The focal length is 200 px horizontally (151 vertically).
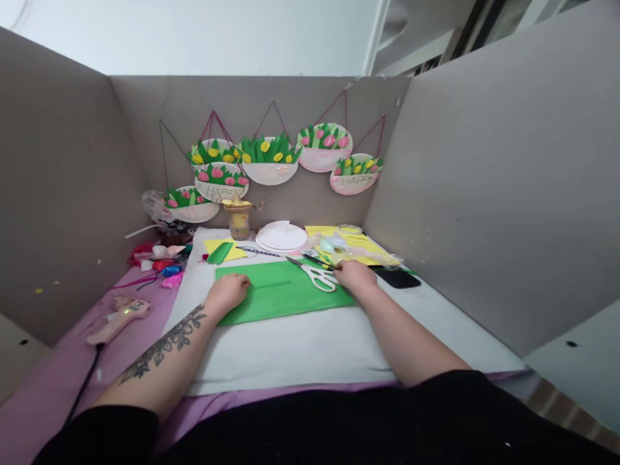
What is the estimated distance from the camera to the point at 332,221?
0.842 m

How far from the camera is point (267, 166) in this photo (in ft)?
1.959

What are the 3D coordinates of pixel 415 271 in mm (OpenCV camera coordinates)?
(272, 139, 615)

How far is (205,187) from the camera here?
608 mm

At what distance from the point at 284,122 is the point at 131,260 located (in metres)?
0.668

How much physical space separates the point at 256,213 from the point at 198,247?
0.264 meters

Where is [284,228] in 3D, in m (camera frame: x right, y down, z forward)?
(-0.097, -0.018, 0.760)

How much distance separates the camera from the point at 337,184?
0.724m

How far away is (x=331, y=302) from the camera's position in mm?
469

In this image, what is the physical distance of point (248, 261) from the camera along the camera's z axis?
580 millimetres

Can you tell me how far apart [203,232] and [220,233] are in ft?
0.204

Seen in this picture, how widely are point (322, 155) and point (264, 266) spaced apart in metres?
0.474

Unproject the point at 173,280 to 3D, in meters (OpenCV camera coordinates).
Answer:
(-0.332, 0.160, 0.441)

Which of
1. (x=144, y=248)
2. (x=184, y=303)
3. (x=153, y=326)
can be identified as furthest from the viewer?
(x=144, y=248)

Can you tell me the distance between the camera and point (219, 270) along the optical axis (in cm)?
51.5

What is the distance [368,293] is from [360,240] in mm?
382

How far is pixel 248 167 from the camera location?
0.575 metres

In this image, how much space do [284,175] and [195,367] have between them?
63.4 centimetres

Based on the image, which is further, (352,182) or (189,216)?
(352,182)

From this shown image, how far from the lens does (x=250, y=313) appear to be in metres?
0.398

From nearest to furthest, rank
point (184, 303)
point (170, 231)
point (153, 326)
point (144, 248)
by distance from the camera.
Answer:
point (153, 326)
point (184, 303)
point (144, 248)
point (170, 231)

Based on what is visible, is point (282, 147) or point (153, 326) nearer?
point (153, 326)
